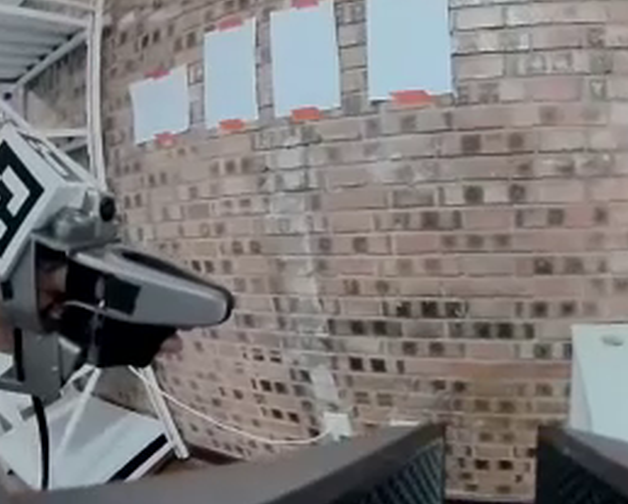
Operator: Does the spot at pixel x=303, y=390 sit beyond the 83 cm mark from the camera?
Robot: yes
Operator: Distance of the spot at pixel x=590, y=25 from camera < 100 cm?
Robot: yes
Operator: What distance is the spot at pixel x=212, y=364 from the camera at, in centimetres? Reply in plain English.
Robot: Along the camera's viewing axis, the spot at pixel x=212, y=364 is 146.4 cm out.
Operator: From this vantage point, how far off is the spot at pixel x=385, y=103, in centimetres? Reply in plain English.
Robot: From the viewpoint of this photo, the spot at pixel x=385, y=103 is 88.0 cm away.
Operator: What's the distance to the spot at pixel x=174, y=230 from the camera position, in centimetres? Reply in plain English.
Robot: From the viewpoint of this photo, the spot at pixel x=174, y=230 is 138.9 cm away.
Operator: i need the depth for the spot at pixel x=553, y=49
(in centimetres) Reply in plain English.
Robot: The spot at pixel x=553, y=49 has a depth from the camera of 63.2 cm.
